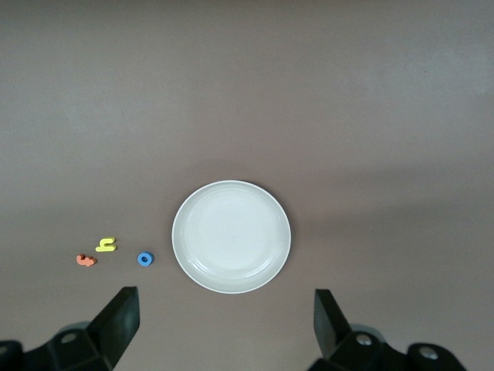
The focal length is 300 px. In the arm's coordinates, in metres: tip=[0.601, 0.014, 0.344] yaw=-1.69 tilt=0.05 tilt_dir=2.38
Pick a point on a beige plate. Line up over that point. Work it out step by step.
Beige plate: at (231, 236)
Where the gripper would land: (246, 191)
Offset right in the picture ≈ -0.028 m
Offset up in the picture ≈ -0.080 m
Picture right, in the arm's axes = (cos(yaw), sin(yaw)) = (cos(-1.69), sin(-1.69)) = (-0.119, -0.993)
Picture up, in the arm's axes = (-sin(yaw), cos(yaw)) = (0.993, -0.119)
Move = offset right × picture right + offset up × picture up = -0.028 × (-0.119, -0.993) + (-0.080) × (0.993, -0.119) = (-0.076, 0.037) m
Goal = tip + move = (0.601, 0.014) + (-0.076, 0.037) = (0.525, 0.051) m
Length of the move = √((-0.076)² + 0.037²) = 0.085 m
Already lined up (within 0.02 m)? 0.085 ≥ 0.02, so no
